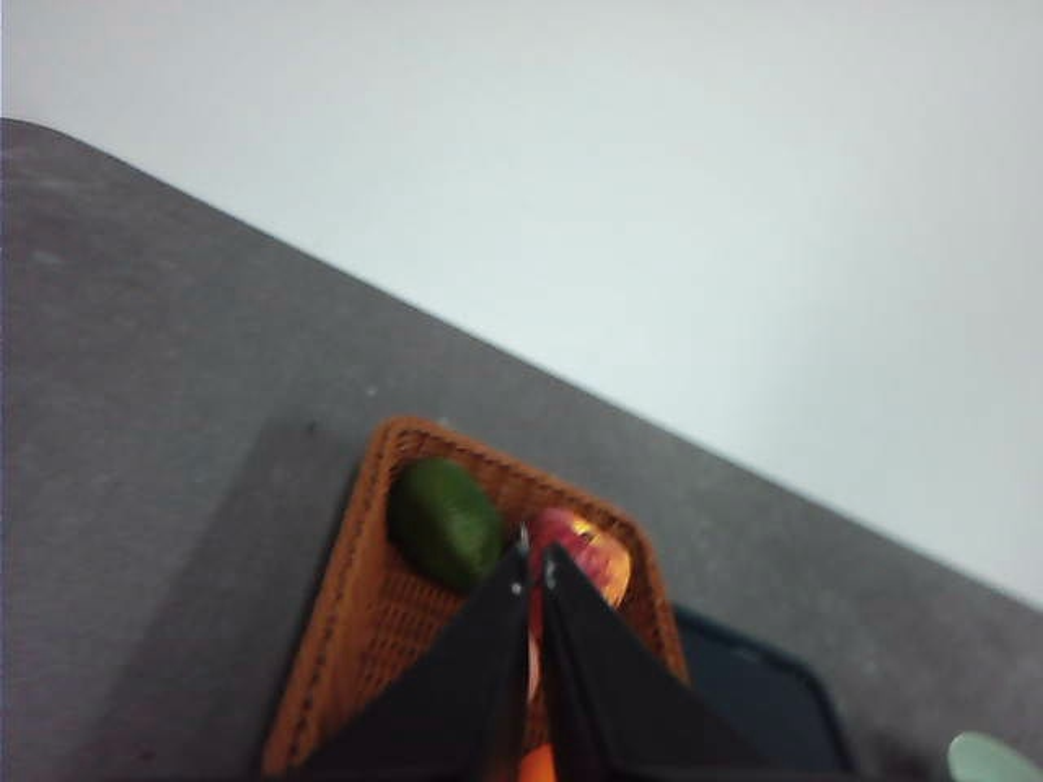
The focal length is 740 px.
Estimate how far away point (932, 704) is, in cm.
64.3
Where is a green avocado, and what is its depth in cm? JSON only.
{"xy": [444, 522], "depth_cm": 41.0}
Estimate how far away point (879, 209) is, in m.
0.724
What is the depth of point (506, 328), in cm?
78.0
